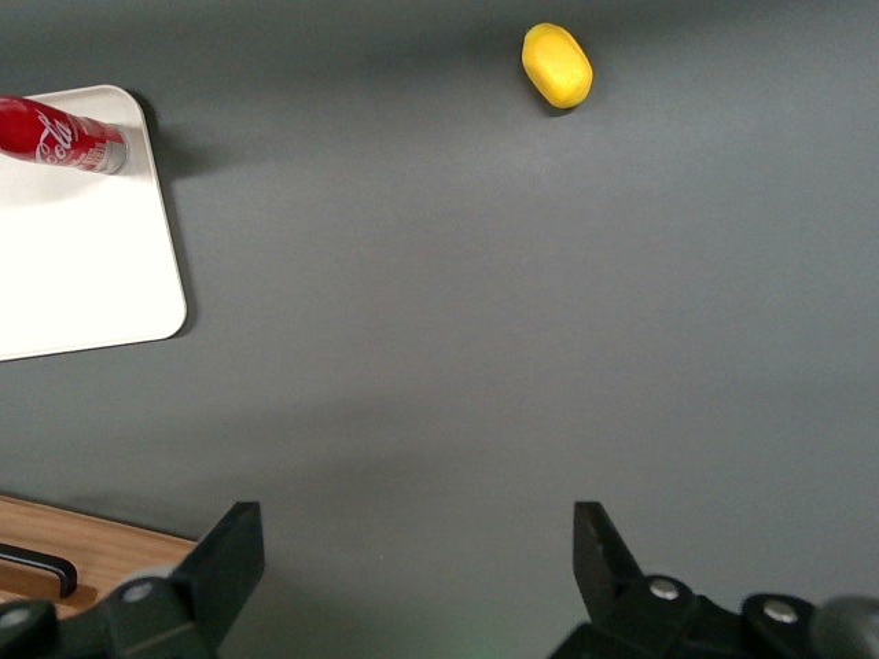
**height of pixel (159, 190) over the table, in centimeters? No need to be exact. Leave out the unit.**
0

